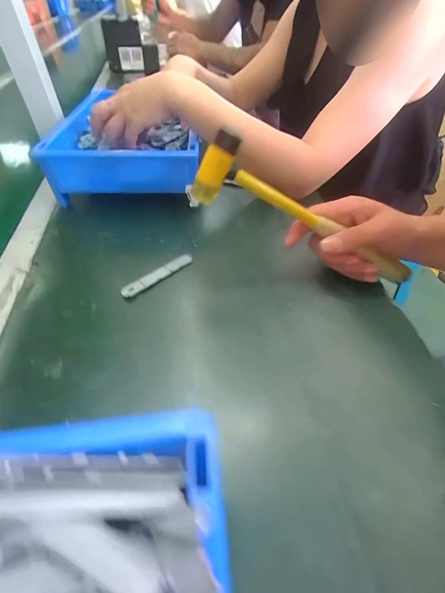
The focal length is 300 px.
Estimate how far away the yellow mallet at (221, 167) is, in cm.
30.3
